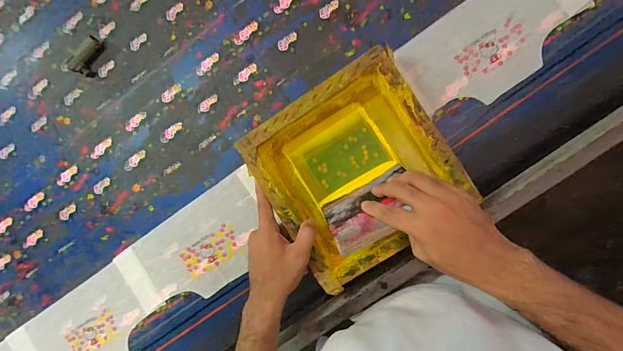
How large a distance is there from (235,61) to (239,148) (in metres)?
0.15

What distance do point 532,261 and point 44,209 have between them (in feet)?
2.33

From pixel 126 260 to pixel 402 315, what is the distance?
428mm

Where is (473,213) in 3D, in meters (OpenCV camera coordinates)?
(0.172, 0.040, 0.349)

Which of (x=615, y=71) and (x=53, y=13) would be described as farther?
(x=53, y=13)

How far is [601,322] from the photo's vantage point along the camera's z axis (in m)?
0.30

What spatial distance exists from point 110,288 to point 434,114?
569 mm

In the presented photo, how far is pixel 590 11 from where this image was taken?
0.45 meters

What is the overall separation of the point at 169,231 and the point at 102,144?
18.3cm

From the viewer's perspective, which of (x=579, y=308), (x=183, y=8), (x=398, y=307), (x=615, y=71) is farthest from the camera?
(x=183, y=8)

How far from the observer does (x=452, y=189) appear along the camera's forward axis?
370mm

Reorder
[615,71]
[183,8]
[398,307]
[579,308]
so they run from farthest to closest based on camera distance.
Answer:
[183,8] → [615,71] → [398,307] → [579,308]

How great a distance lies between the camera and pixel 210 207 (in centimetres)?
51.4

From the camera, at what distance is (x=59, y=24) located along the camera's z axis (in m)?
0.56

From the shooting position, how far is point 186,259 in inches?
20.17

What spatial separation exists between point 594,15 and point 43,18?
2.808ft

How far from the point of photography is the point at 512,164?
0.47 metres

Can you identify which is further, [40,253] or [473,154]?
[40,253]

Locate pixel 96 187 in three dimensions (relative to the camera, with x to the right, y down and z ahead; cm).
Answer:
(-35.2, 1.9, 54.2)

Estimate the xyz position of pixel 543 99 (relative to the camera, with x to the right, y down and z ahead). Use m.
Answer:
(0.319, -0.104, 0.455)

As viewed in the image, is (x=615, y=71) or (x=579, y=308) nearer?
(x=579, y=308)

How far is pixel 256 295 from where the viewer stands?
1.403 ft

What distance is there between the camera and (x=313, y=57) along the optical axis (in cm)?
49.0
